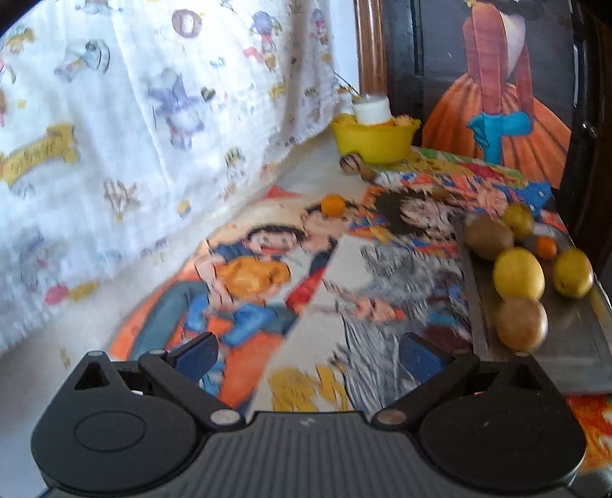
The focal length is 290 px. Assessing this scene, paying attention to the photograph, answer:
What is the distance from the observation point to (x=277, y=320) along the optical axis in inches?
9.73

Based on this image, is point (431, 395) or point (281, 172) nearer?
point (431, 395)

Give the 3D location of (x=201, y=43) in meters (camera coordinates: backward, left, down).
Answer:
(-0.185, 0.098, -0.200)

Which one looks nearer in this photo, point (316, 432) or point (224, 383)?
point (316, 432)

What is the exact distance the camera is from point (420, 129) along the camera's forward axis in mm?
852

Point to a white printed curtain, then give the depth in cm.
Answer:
(134, 133), 16.6 cm

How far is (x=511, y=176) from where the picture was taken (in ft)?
1.81

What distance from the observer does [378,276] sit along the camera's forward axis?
0.29 meters

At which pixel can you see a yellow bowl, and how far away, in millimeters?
(372, 140), 540 millimeters

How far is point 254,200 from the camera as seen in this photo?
0.43 m

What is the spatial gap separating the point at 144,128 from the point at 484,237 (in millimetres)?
357

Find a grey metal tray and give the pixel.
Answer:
[573,344]

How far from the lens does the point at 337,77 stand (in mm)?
568

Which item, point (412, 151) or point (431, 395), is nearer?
point (431, 395)

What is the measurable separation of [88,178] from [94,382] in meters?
0.15

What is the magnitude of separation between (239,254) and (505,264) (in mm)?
293

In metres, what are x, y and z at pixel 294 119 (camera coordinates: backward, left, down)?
(-0.457, 0.026, -0.258)

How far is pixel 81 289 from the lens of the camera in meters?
0.17

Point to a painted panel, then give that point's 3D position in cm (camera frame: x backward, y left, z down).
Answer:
[497,96], at (-67.3, -63.3, -56.8)

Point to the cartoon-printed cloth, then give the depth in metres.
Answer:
(248, 275), 0.301 metres

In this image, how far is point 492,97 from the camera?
0.68 metres

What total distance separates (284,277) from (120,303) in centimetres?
17.4
